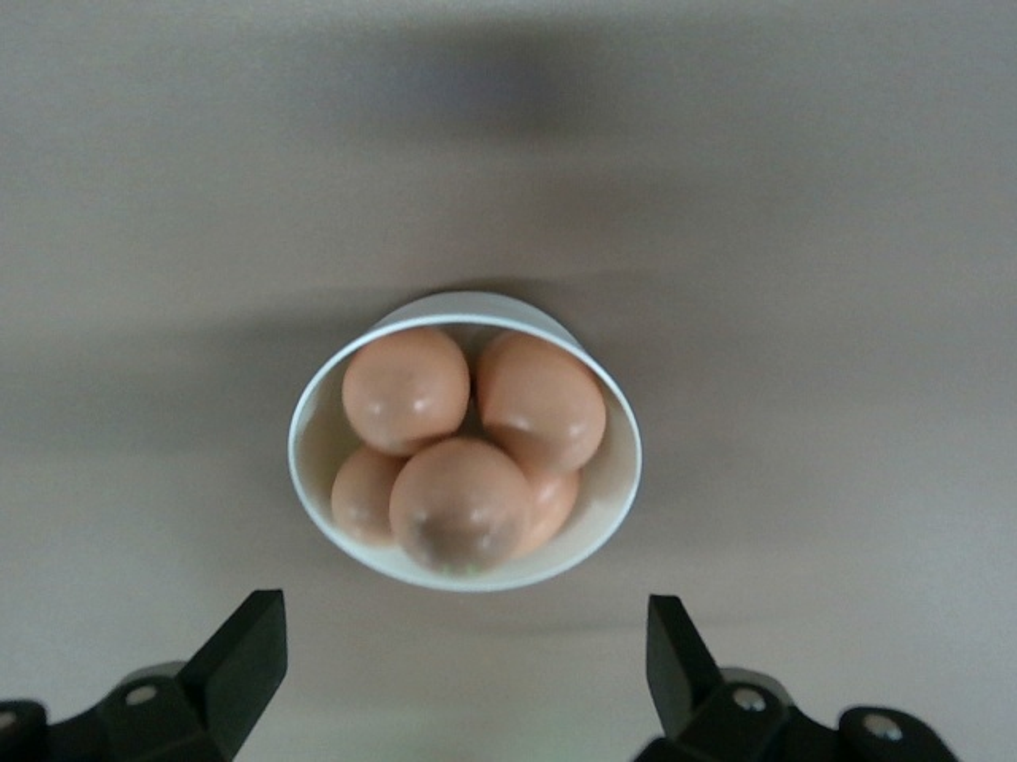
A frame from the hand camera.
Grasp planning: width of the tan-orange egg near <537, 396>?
5.1 cm.

